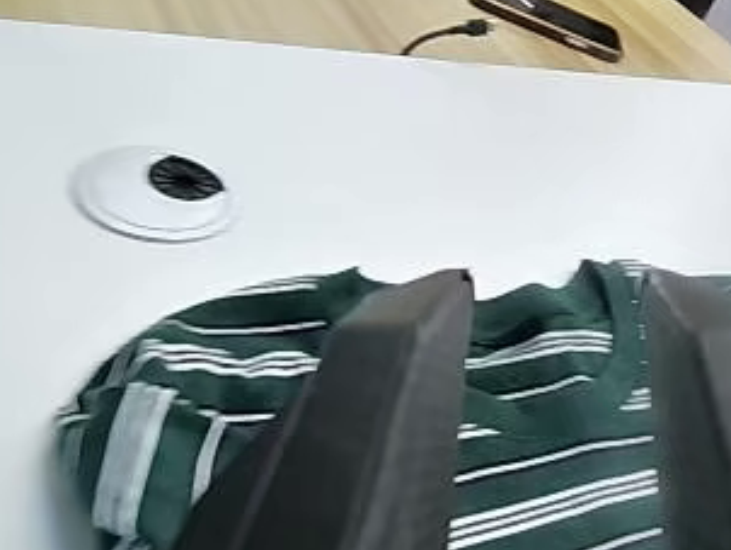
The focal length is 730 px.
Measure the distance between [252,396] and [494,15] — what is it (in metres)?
0.439

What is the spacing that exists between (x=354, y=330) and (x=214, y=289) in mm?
223

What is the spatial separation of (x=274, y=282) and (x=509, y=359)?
0.302 feet

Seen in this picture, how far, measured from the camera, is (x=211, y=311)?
0.267 meters

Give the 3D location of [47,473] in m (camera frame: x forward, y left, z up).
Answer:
(0.236, 0.086, -0.054)

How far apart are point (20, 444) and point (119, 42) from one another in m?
0.213

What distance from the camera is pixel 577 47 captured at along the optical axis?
0.582 m

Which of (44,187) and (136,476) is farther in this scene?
(44,187)

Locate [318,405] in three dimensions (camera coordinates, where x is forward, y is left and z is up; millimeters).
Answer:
(70, 4, -12)

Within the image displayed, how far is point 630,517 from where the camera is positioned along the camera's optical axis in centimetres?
24.4

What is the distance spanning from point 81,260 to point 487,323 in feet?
0.491

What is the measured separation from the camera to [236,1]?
458mm

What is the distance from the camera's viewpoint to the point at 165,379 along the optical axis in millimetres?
235

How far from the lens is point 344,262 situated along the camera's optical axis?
320mm

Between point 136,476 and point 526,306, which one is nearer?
point 136,476

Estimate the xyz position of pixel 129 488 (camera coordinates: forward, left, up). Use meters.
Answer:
(0.209, 0.057, -0.053)

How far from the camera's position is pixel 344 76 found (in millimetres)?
417

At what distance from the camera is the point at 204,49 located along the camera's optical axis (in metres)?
0.396

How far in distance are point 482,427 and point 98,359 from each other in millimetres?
127

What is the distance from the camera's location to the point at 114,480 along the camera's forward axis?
21.0 centimetres
